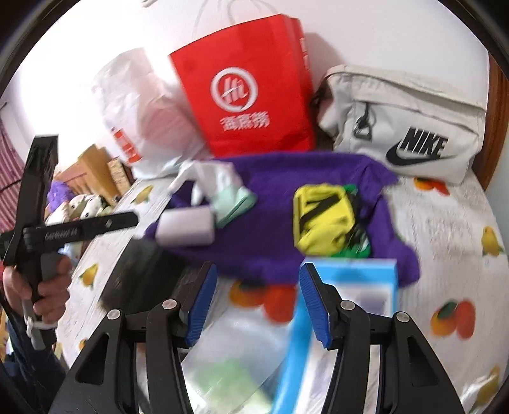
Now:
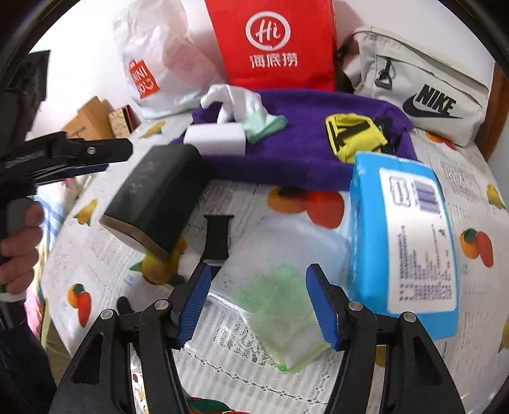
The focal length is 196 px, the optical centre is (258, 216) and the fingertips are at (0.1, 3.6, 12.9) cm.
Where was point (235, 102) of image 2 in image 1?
[206, 180]
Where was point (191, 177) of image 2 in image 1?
[165, 270]
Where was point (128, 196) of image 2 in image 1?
[115, 290]
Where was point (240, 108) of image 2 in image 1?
[211, 186]
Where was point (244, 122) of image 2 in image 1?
[214, 201]
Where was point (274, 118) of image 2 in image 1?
[244, 196]
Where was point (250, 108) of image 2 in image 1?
[221, 184]
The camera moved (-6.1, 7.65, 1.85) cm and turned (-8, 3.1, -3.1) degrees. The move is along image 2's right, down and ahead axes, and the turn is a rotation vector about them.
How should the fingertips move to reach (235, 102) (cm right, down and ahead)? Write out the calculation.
Same point in image 1: (206, 180)
Lens distortion: too large to triangulate
Depth ≈ 27.8 cm
Right of the camera ≈ -3.8 cm
Down from the camera ≈ -18.5 cm
Offset = (right, down, depth) - fingertips = (-3.8, -18.5, 27.8) - (0.1, 3.6, 12.9) = (-3.9, -22.1, 14.9) cm
Between the fingers? no
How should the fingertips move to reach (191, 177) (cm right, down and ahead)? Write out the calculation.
Same point in image 1: (165, 270)
Lens distortion: too large to triangulate
Depth ≈ 20.4 cm
Right of the camera ≈ -7.5 cm
Down from the camera ≈ -4.3 cm
Offset = (right, down, depth) - fingertips = (-7.5, -4.3, 20.4) - (0.1, 3.6, 12.9) = (-7.6, -7.9, 7.5) cm
Between the fingers? no
